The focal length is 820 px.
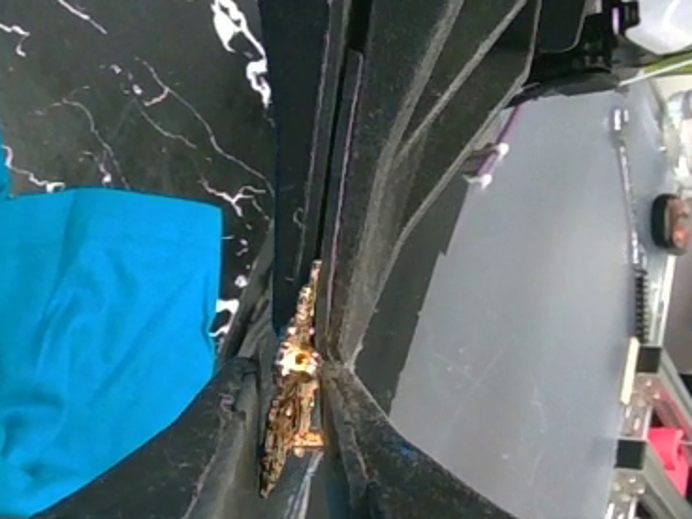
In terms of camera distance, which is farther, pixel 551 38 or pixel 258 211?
pixel 258 211

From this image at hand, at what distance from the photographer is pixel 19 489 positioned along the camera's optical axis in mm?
241

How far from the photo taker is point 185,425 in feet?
0.35

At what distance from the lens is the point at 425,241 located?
0.55 metres

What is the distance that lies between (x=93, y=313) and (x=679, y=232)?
787 mm

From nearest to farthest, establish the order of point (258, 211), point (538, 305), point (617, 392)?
point (258, 211)
point (538, 305)
point (617, 392)

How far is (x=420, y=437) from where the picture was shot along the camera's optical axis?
0.53 metres

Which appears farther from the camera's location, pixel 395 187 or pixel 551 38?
pixel 551 38

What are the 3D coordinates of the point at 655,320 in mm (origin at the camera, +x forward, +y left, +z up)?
(913, -339, -68)

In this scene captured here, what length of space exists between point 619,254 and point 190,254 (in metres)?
0.59

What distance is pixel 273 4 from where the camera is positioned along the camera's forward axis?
13.0cm

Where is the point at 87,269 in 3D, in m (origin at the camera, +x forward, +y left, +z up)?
(0.327, 0.106, -0.004)

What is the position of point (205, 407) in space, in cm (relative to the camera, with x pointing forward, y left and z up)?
(11.5, 2.0, -2.1)

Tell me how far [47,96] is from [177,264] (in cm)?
9.2

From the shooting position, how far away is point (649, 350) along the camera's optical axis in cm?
87.8

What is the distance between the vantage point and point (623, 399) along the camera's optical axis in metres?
0.84

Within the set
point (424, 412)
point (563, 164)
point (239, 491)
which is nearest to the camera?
point (239, 491)

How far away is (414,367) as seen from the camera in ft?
1.74

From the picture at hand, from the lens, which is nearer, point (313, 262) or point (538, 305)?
point (313, 262)

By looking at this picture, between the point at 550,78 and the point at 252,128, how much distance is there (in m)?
0.18

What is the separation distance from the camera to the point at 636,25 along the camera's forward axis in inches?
17.14

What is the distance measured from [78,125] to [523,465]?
46.3 cm

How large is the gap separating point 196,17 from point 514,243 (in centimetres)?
35.2
